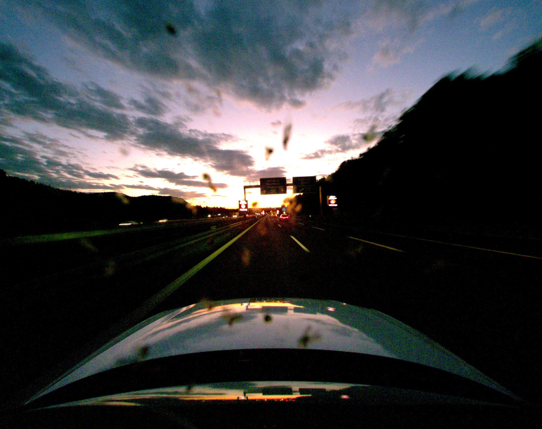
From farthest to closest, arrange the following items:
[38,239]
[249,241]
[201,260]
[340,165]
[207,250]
[340,165] > [38,239] > [249,241] > [207,250] > [201,260]

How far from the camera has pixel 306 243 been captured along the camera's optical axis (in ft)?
37.9

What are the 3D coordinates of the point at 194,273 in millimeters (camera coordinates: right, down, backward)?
(-2023, 1545, -5854)

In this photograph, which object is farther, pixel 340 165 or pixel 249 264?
pixel 340 165

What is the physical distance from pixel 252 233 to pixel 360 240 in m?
8.65

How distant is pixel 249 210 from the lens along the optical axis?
42.9 m

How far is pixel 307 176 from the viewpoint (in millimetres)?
46738

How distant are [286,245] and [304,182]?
37318mm

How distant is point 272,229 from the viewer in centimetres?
2315

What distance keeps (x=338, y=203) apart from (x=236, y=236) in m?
30.9

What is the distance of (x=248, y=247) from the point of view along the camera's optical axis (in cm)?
1027

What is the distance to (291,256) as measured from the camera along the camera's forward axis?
8.20m

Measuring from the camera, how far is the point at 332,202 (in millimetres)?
43104

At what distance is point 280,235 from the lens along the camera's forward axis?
1611 cm

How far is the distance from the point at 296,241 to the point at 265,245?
2.08 m

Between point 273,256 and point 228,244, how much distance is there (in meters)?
3.90

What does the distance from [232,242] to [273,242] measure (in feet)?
7.38

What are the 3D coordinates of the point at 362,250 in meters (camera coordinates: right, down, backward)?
(3.70, 1.43, -9.21)

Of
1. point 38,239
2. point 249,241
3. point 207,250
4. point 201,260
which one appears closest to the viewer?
point 201,260

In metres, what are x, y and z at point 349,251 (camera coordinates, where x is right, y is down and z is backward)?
(3.16, 1.45, -9.14)

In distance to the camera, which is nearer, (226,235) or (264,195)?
(226,235)

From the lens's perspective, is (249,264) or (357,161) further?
(357,161)

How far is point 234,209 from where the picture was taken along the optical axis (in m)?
42.9
